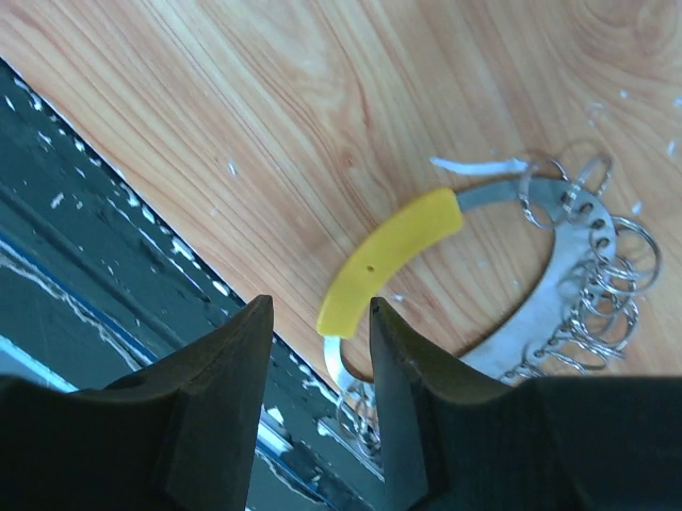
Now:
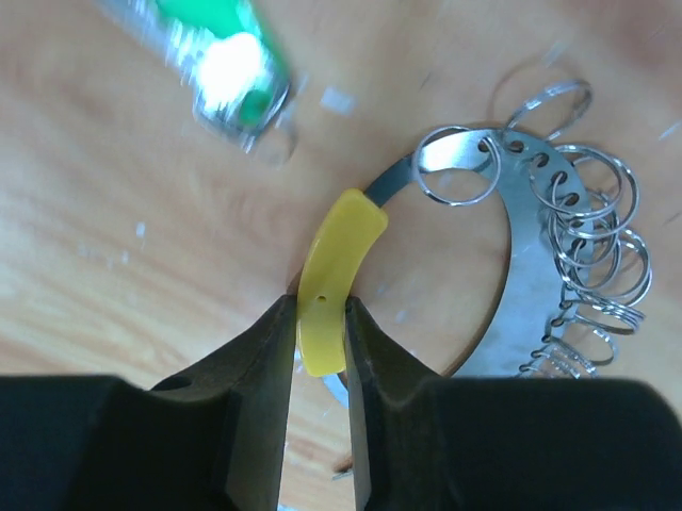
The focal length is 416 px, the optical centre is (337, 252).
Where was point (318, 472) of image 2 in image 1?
hidden
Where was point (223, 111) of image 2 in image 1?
out of view
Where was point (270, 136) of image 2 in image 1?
out of view
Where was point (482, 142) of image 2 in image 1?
moved
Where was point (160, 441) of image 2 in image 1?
on the gripper
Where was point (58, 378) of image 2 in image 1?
on the gripper
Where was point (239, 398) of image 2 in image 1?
on the gripper
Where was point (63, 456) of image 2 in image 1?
on the gripper
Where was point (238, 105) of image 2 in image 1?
out of view
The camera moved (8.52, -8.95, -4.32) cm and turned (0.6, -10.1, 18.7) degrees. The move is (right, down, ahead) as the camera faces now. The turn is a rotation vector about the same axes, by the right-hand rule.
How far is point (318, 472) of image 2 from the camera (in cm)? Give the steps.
Match in image 1: hidden, so can't triangulate
Depth by eye ≈ 21.7 cm
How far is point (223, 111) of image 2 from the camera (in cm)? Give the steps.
Match in image 1: out of view, so can't triangulate
Depth by eye ≈ 11.3 cm
